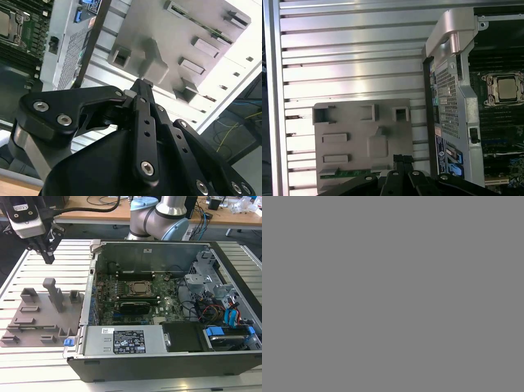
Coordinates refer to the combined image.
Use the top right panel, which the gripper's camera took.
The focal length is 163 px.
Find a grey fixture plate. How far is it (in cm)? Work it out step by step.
Location: (356, 139)
Opposite edges: (315, 148), (412, 141)
Span in pixels = sqrt((412 - 315)**2 + (148 - 141)**2) = 97 px
Physical span ~ 21.6 cm
Distance = focal length * physical span / span in pixels = 163 * 21.6 / 97 = 36.3 cm
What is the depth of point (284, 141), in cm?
36.4
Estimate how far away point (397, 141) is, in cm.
36.2
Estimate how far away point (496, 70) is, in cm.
36.0
